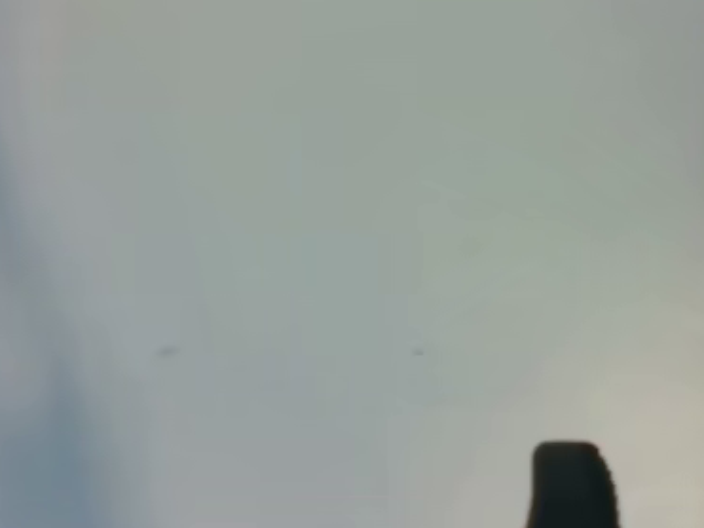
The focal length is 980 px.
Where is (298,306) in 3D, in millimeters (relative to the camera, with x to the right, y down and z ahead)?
(-14, 11, 260)

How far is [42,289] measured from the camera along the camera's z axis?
265 millimetres

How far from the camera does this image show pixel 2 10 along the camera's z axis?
24.1 centimetres

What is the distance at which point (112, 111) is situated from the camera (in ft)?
0.811

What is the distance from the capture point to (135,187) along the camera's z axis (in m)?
0.254

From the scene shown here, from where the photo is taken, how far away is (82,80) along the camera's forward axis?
24.5 centimetres

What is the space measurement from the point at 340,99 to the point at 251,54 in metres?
0.024

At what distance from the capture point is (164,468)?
0.281 meters

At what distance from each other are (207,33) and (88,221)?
2.30 inches

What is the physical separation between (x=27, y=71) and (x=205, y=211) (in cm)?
5.5

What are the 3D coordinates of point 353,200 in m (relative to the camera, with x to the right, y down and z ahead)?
(0.000, -0.016, 0.249)

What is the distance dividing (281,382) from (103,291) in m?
0.052

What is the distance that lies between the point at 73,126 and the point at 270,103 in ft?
0.163

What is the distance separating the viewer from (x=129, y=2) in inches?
9.34

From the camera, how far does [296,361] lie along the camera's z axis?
265 mm

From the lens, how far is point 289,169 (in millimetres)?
247

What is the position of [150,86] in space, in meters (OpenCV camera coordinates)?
(-0.049, -0.044, 0.244)
